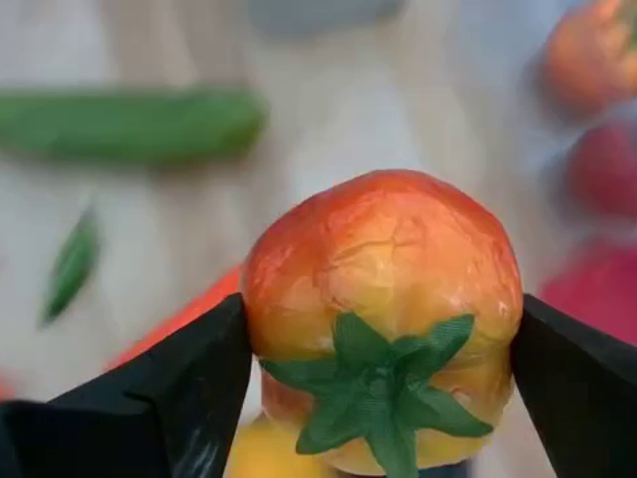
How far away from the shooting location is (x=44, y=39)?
0.277 m

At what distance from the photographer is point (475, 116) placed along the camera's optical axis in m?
0.306

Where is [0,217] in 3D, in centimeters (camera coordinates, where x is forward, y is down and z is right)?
(25.3, -1.2, -18.1)

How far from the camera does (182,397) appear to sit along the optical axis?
0.068 meters

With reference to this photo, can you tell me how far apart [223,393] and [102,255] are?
0.203 metres

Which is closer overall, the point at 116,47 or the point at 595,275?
the point at 595,275

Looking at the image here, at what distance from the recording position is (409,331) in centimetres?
8.6

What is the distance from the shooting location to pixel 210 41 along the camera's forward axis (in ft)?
0.954

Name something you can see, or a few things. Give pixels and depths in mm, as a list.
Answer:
- long green toy cucumber (108,125): 235 mm
- round red-orange toy pepper (381,312): 86 mm

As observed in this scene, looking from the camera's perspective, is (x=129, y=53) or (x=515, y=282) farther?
(x=129, y=53)

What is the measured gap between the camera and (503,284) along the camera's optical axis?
89mm

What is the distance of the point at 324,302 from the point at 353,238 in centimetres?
1.4

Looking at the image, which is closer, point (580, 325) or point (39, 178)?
point (580, 325)

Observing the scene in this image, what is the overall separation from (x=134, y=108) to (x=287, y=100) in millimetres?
97

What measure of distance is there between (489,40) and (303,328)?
1.033 ft

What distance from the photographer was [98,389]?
0.206ft

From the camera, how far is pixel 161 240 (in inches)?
10.30

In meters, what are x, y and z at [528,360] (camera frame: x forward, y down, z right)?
(0.090, 0.026, 0.045)
